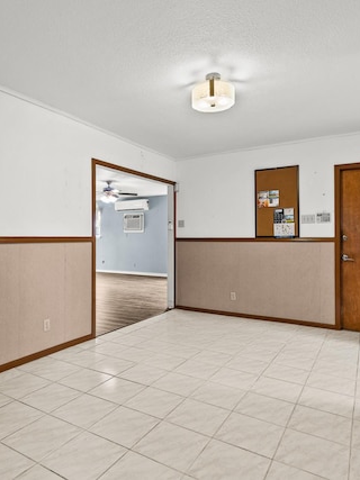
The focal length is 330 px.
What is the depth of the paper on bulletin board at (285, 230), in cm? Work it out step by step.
Opposite edges: (273, 230), (295, 230)
True span: about 30.4 cm
Apparent span = 295 - 273 = 22 px
Distance = focal length * true span / apparent span = 330 * 30.4 / 22 = 456.0 cm
